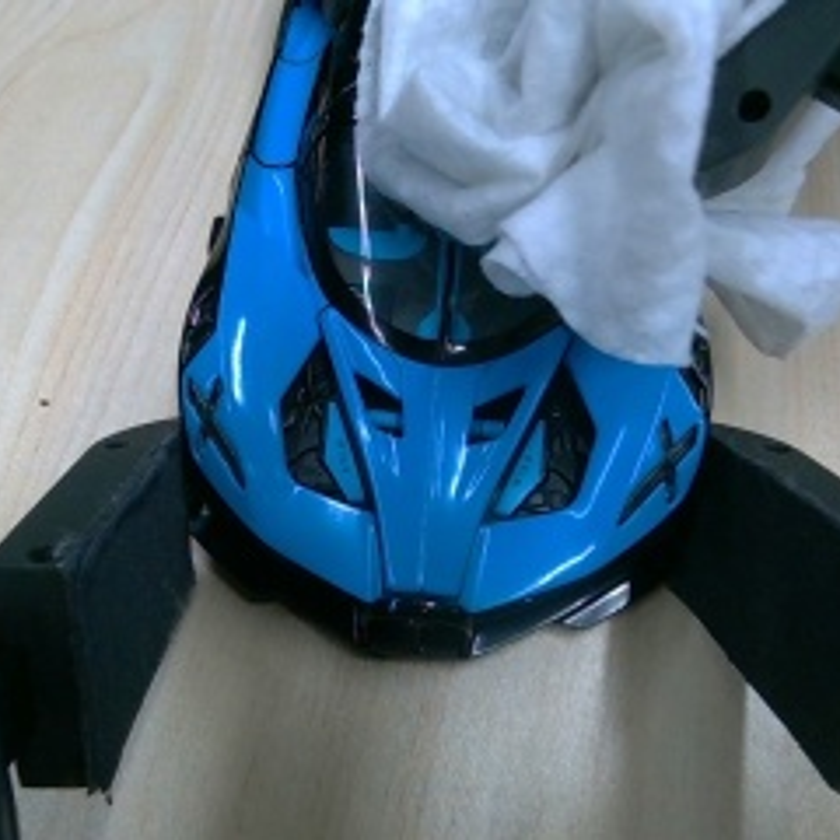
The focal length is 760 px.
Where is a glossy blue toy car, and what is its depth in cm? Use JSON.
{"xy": [442, 463], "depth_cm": 8.0}
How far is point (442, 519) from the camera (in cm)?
7.8
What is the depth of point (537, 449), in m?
0.080
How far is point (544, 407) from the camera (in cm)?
8.1
